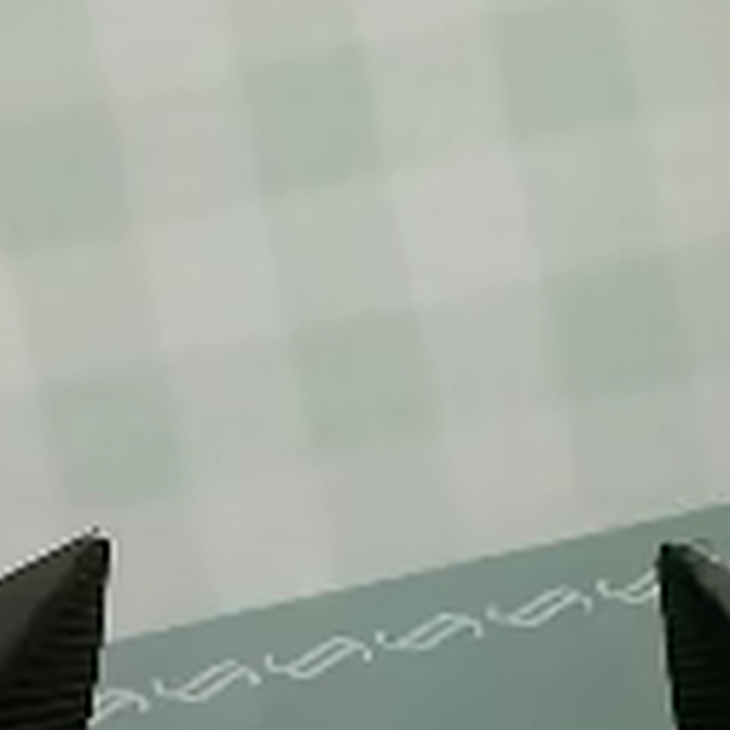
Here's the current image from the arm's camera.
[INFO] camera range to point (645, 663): 429 millimetres
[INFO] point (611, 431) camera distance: 428 millimetres
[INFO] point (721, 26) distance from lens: 423 millimetres
